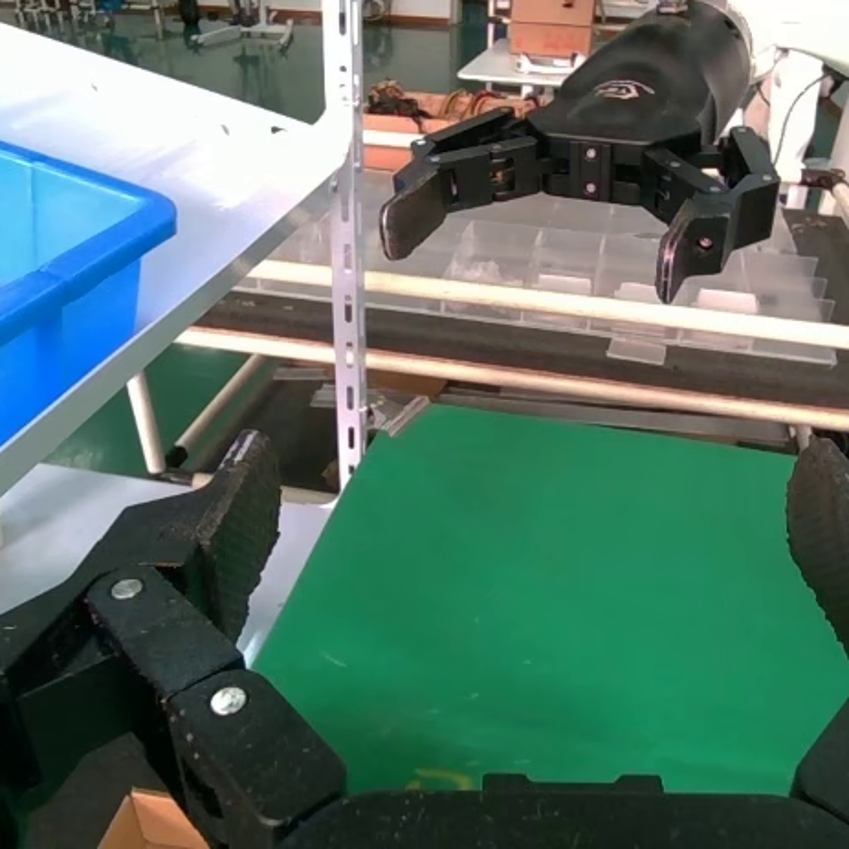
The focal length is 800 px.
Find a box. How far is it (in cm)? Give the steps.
Pixel: (549, 13)
Edges: (510, 22), (592, 25)
Span in pixels = sqrt((592 - 510)^2 + (25 - 22)^2) = 82 px
Actual span: about 43.3 cm
Distance from the camera = focal length * actual span / span in pixels = 800 * 43.3 / 82 = 422.4 cm
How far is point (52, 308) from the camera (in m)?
0.304
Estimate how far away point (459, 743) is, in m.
0.530
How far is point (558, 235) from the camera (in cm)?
131.8
